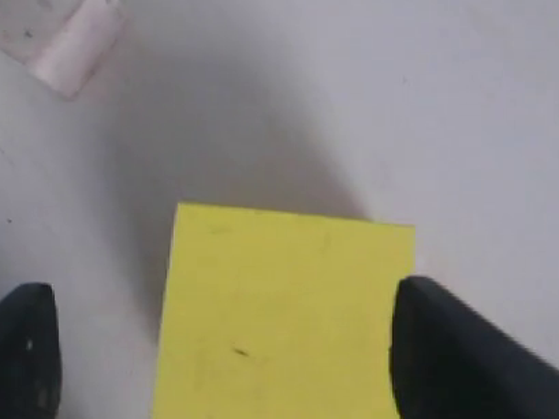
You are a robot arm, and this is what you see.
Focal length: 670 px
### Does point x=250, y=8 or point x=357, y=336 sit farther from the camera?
Point x=250, y=8.

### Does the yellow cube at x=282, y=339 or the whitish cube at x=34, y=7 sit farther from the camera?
The whitish cube.

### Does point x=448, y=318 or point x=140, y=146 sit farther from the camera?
Point x=140, y=146.

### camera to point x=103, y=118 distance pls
24.6 cm.

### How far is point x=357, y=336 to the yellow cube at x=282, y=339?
1.8 cm.

